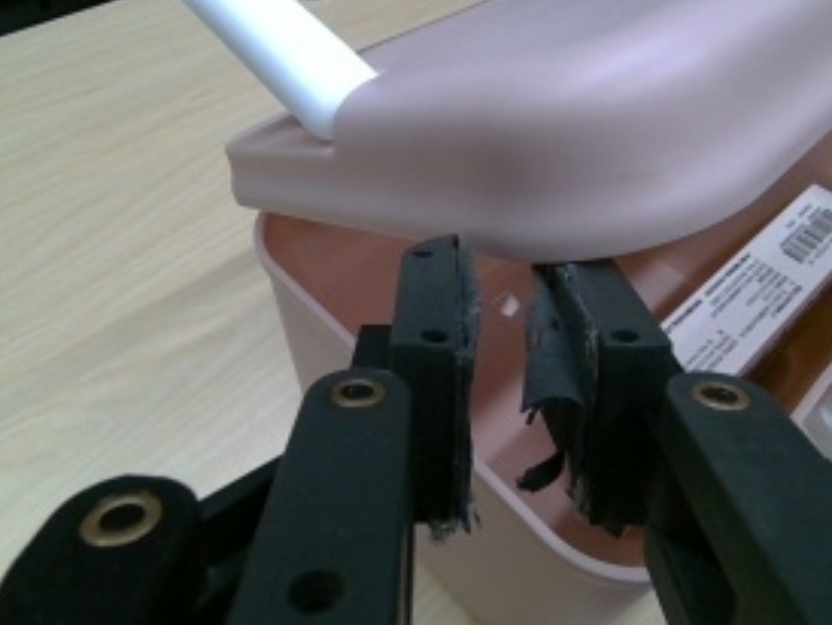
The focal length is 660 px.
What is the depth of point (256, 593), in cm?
4.6
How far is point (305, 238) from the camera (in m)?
0.229
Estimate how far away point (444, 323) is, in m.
0.079
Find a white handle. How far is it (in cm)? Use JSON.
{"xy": [305, 65], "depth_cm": 13.9}
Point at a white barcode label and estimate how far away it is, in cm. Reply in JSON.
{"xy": [730, 320], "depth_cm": 22.7}
